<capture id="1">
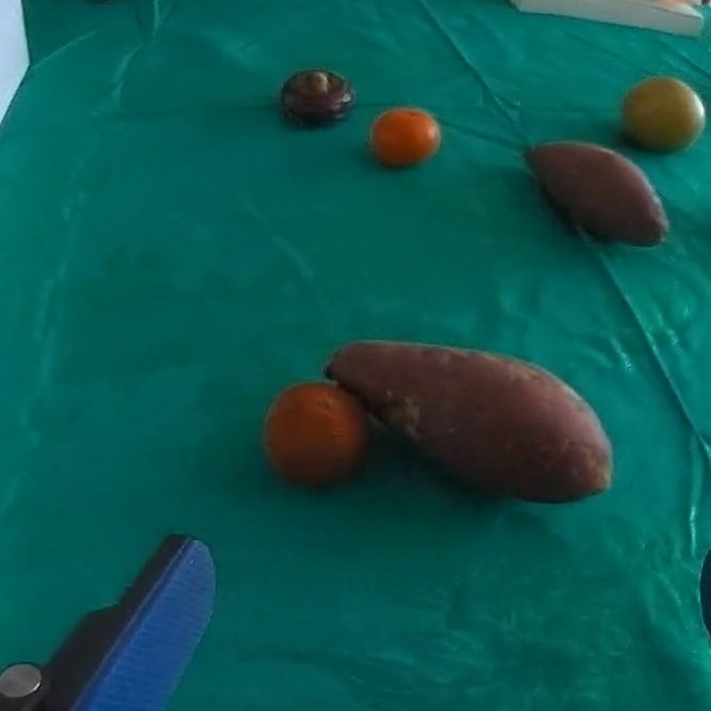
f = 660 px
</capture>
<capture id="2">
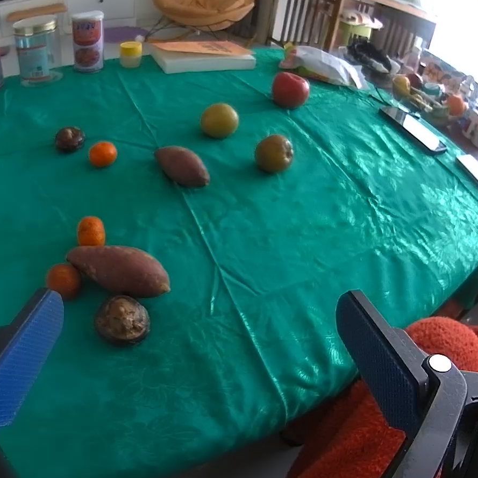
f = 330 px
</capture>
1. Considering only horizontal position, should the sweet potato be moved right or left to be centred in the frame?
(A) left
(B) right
(B) right
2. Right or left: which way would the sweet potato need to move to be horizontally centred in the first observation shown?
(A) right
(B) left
(B) left
